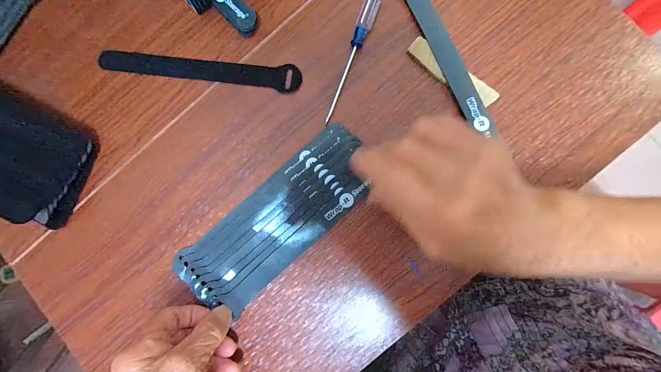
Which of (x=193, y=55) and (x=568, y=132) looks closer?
(x=568, y=132)

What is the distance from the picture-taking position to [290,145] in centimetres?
25.9

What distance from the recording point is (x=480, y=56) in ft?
0.819

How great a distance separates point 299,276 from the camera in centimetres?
25.1

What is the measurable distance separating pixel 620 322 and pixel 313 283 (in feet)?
1.036

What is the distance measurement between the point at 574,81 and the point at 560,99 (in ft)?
0.063

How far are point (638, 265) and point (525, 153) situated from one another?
115 millimetres

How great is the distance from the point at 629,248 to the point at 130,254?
0.379m

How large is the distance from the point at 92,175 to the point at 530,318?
44.3 cm

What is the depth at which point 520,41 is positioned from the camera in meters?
0.247

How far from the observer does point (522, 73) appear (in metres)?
0.246

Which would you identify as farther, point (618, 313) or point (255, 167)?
point (618, 313)

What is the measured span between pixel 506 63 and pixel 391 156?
16.3 centimetres

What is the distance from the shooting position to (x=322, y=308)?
0.249 metres

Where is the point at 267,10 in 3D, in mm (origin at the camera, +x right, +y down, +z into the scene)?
(-59, -164, 261)

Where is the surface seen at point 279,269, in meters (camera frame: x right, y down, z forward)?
(-0.046, 0.076, 0.252)

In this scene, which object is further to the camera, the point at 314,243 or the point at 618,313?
the point at 618,313

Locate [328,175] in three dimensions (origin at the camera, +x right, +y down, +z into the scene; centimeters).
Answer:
(-0.2, -0.9, 24.9)

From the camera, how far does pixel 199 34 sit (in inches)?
10.47

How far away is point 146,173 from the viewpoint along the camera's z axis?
10.44 inches

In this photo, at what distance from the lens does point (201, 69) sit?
0.267 m
